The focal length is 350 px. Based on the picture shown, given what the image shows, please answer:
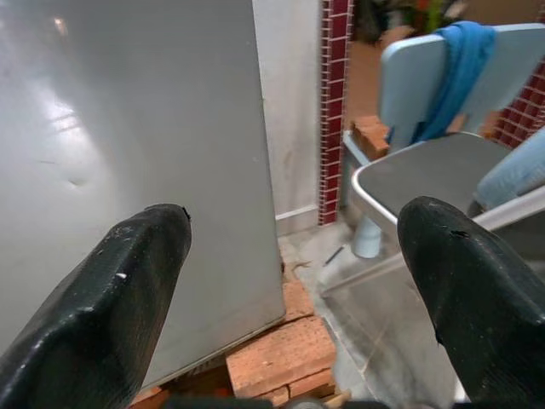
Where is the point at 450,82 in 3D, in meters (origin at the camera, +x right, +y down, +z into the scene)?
(0.365, -0.249, 0.713)

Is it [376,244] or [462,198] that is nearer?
[462,198]

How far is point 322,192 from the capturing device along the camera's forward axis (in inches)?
44.48

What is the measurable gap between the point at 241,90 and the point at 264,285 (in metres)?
0.37

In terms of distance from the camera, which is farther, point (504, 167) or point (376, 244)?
point (376, 244)

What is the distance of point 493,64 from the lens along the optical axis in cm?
72.0

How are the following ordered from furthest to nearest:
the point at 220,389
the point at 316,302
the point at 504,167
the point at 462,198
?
the point at 316,302 → the point at 220,389 → the point at 462,198 → the point at 504,167

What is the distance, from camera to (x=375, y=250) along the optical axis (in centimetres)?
107.0

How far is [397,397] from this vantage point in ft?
2.60

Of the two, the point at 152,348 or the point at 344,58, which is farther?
the point at 344,58

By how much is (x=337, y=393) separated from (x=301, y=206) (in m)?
0.57

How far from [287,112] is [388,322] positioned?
0.62 m

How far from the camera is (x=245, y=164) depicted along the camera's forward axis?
1.499ft

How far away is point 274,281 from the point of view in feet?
2.11

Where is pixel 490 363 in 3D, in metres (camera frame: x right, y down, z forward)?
(0.041, 0.031, 0.066)

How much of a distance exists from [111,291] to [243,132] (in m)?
0.38

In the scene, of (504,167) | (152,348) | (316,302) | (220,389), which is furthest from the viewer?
(316,302)

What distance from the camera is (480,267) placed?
67 millimetres

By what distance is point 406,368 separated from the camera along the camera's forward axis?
835 millimetres

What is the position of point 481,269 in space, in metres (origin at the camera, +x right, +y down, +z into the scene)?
(0.040, 0.013, 0.067)

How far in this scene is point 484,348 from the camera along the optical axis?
0.07 m

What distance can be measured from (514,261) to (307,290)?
1.00 meters

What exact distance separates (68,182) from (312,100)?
2.296 feet
